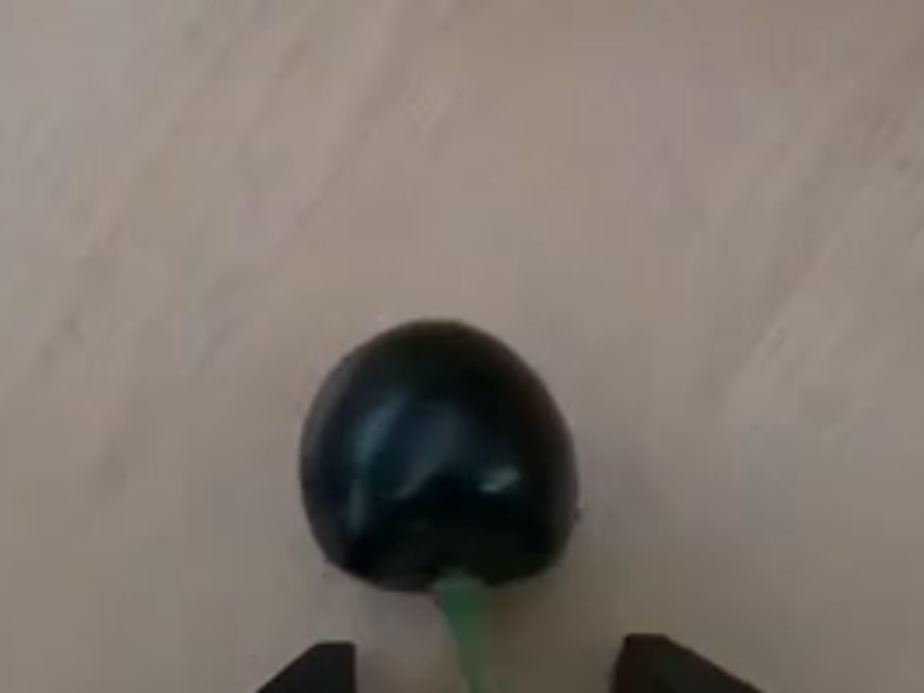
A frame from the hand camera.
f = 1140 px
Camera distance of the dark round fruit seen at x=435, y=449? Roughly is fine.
approximately 4 in
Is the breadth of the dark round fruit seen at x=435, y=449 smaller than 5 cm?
yes
